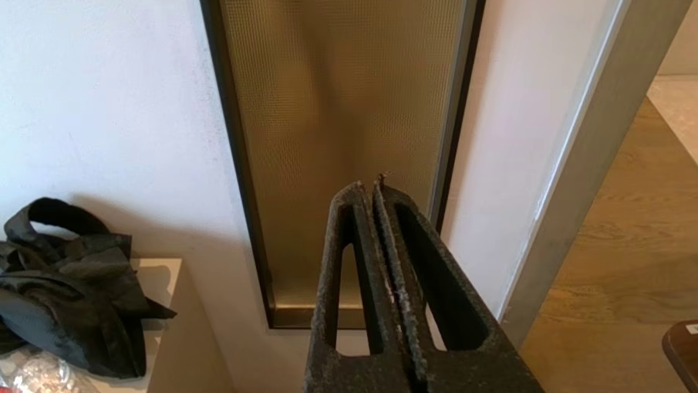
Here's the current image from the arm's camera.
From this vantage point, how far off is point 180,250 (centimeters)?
Around 76.0 centimeters.
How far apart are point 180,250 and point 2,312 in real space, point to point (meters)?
Around 0.253 meters.
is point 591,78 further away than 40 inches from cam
Nope.
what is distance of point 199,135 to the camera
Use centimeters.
Around 60.8 centimeters.
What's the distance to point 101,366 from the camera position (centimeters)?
Around 64.1 centimeters.
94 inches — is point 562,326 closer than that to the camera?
Yep.
